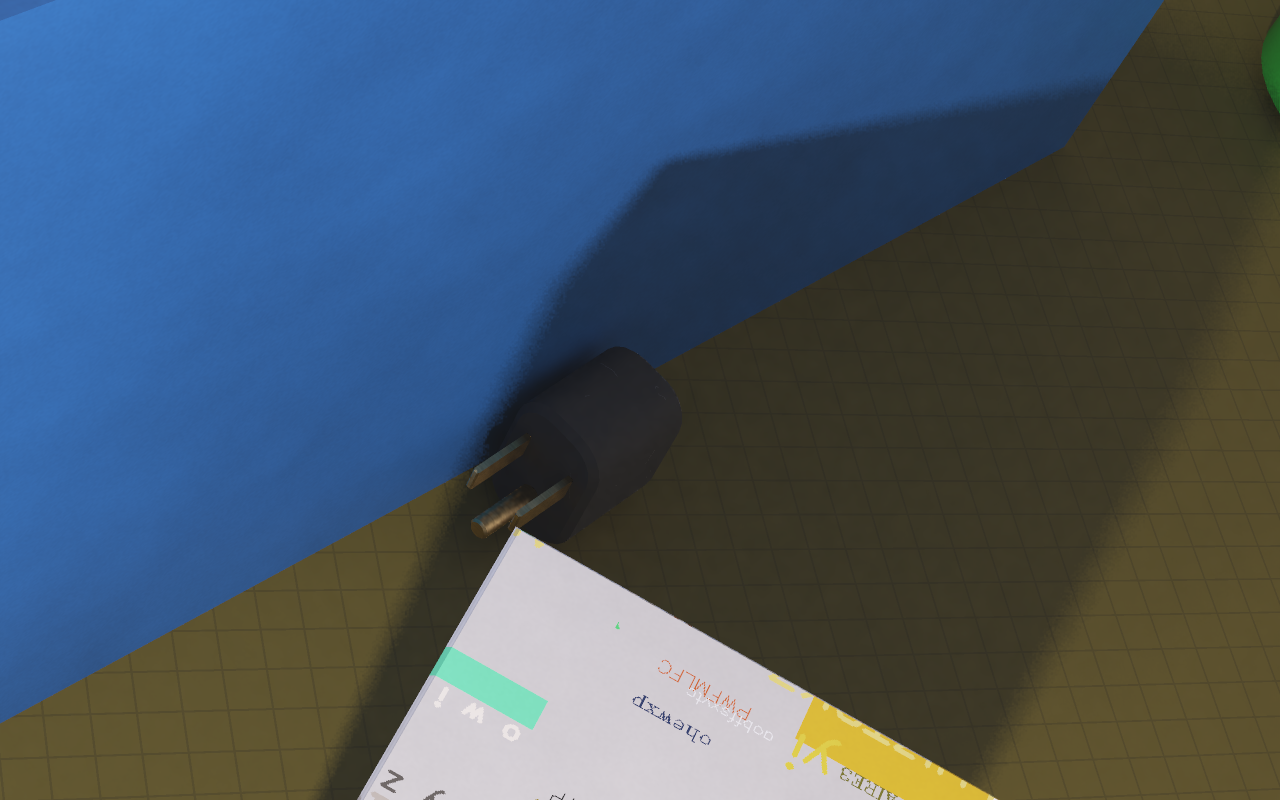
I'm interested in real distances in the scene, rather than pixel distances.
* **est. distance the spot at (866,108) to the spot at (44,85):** 268 millimeters
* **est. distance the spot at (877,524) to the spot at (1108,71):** 144 millimeters
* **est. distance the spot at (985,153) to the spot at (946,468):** 84 millimeters
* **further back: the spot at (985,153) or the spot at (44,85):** the spot at (985,153)
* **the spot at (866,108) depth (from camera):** 618 millimeters
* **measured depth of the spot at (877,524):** 655 millimeters
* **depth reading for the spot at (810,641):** 629 millimeters
